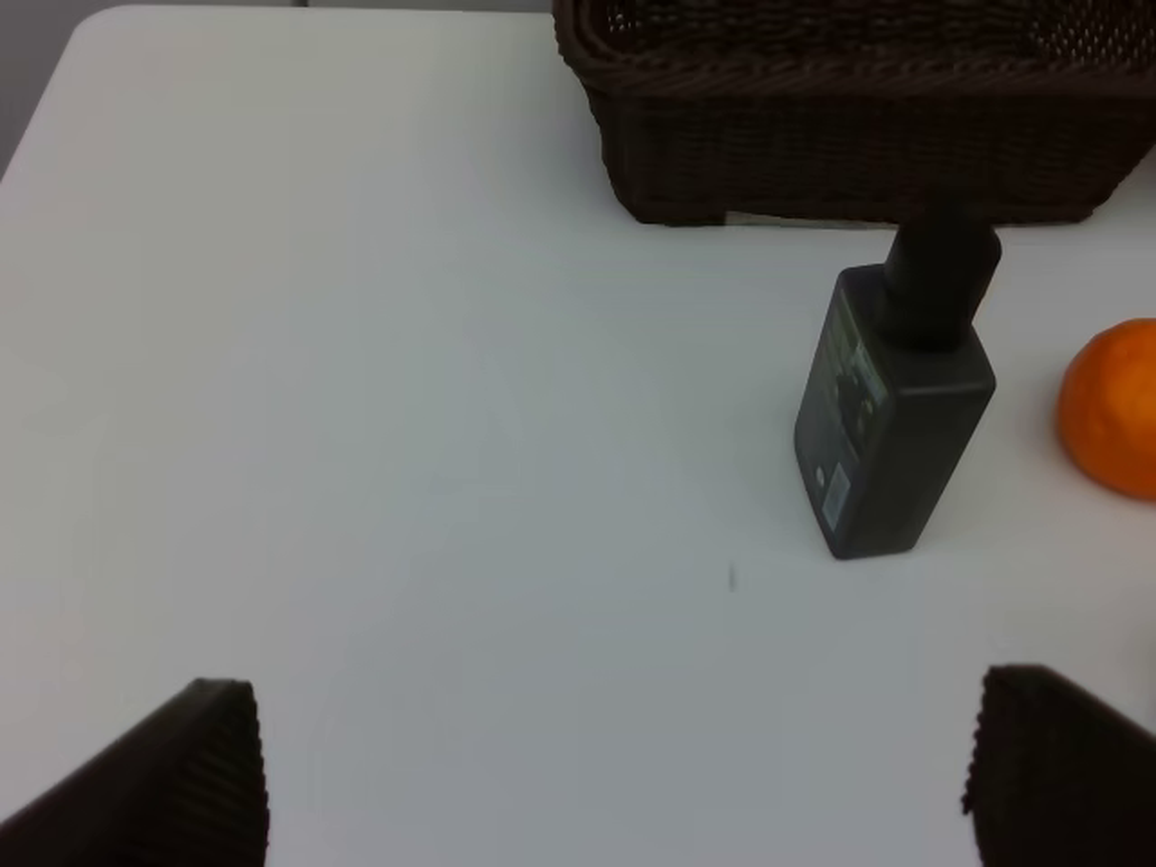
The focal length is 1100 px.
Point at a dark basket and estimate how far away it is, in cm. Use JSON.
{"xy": [797, 109], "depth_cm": 47.4}
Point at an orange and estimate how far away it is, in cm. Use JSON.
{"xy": [1106, 414], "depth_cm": 43.8}
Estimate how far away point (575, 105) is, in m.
0.628
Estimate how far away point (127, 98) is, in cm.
62.5
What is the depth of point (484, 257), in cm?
54.6
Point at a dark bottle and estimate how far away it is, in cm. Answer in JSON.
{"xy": [900, 387], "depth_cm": 35.5}
